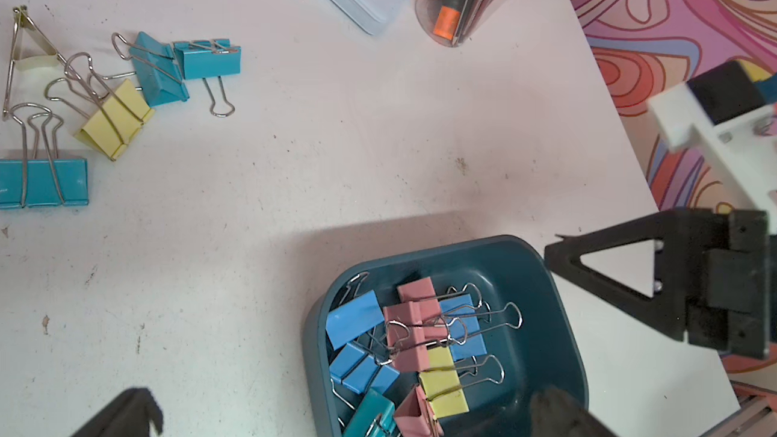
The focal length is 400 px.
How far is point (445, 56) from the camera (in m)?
0.520
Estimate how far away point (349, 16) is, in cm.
46.6
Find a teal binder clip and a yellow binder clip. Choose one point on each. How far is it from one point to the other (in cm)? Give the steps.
Teal binder clip: at (30, 182), depth ≈ 26.7 cm
Yellow binder clip: at (111, 127), depth ≈ 30.0 cm
Difference in the image plane ≈ 5.2 cm
Depth difference = 30.0 - 26.7 = 3.3 cm
Straight-line distance = √(difference in the image plane² + depth difference²) = √(5.2² + 3.3²) = 6.2 cm
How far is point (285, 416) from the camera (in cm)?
29.8
